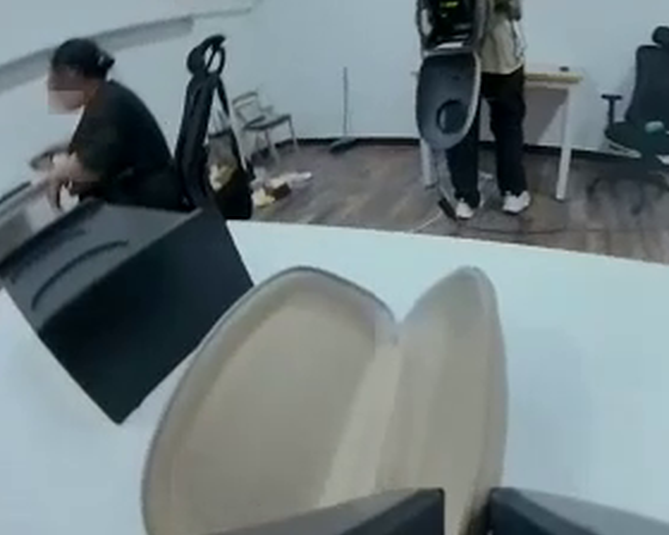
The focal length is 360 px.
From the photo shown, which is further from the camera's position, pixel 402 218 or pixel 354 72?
pixel 354 72

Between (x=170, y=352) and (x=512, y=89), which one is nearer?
(x=170, y=352)

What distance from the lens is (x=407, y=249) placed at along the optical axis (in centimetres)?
32.0

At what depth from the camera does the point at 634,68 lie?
72.90 inches

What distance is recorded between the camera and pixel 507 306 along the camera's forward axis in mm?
234

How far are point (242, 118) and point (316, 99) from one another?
737 millimetres

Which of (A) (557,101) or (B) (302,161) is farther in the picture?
(B) (302,161)

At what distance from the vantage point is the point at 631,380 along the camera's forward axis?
15.6 cm

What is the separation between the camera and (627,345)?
0.583 feet

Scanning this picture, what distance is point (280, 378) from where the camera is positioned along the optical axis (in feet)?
0.532

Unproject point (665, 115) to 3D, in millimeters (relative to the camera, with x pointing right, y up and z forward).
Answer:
(1952, 1052, 1563)

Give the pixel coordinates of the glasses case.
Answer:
(287, 423)

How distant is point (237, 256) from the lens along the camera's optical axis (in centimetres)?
28.6

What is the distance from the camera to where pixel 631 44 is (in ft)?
5.868

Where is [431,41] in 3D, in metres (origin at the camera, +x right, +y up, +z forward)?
(0.360, 1.003, 1.445)

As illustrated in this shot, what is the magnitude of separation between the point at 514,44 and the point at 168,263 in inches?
67.89

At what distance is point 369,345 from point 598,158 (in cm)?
306.2

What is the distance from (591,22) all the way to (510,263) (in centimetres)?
287.4
